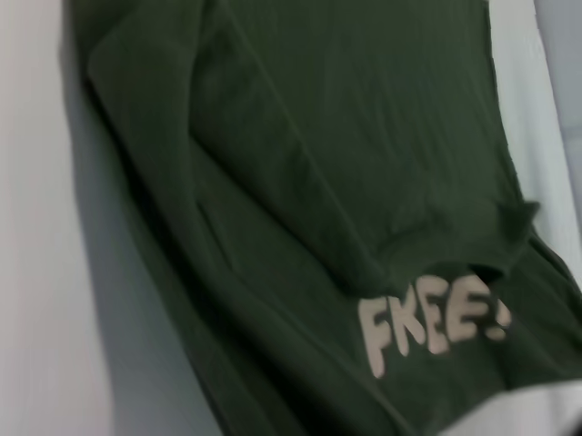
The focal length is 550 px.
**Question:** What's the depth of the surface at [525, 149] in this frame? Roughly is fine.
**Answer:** 0.70 meters

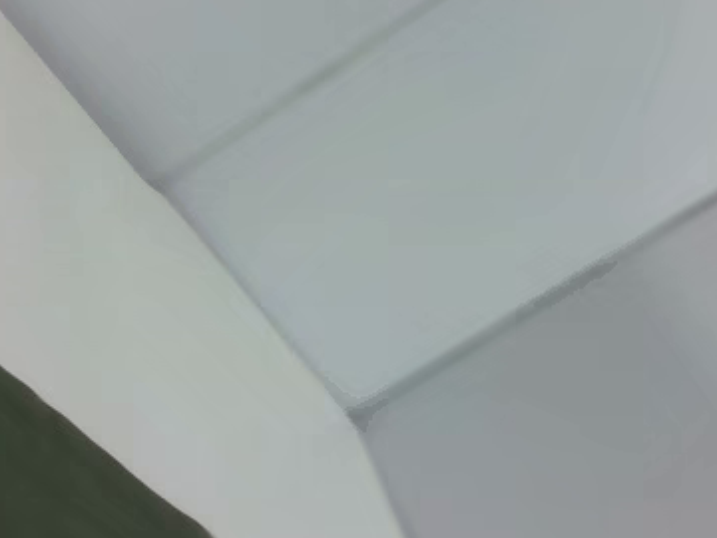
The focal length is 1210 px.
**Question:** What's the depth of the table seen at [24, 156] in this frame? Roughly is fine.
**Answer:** 0.75 meters

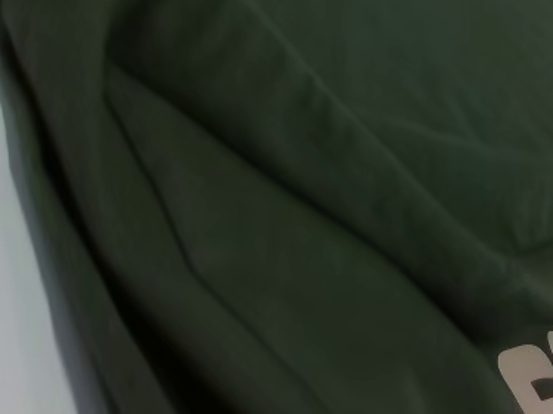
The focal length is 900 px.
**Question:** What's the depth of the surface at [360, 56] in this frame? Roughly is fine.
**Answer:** 0.39 meters

